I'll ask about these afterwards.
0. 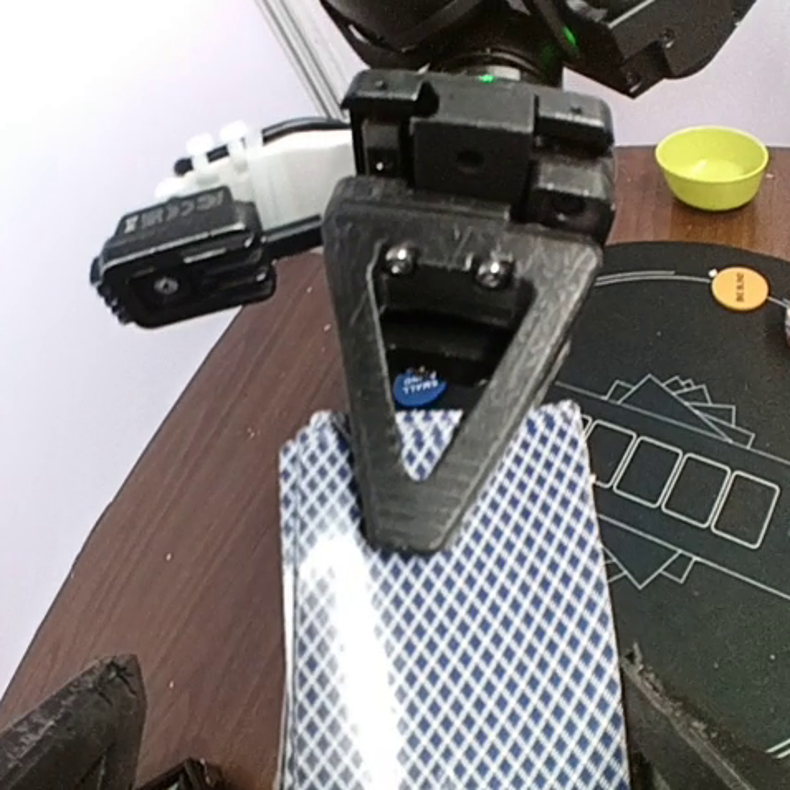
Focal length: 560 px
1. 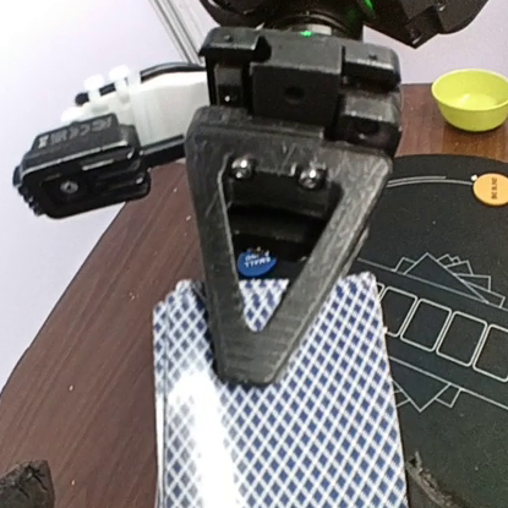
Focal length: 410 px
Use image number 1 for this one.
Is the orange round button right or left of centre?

right

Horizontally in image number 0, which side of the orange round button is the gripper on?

left

